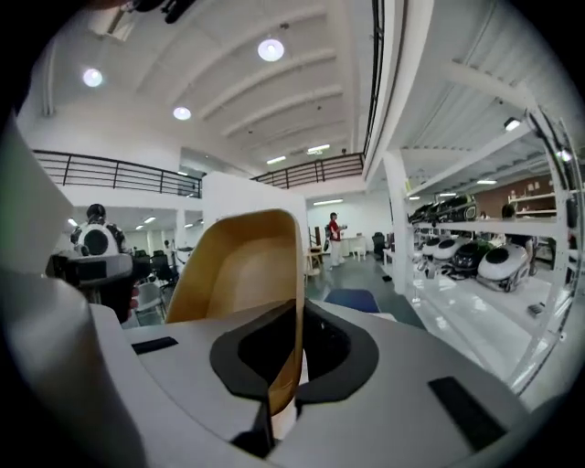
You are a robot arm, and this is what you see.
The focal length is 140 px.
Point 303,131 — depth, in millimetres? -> 5842 millimetres
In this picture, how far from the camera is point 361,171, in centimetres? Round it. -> 419 centimetres
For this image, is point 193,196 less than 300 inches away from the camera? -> yes
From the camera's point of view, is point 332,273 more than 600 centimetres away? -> no
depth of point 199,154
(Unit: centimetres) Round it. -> 493 centimetres
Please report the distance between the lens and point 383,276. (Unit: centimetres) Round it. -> 273 centimetres
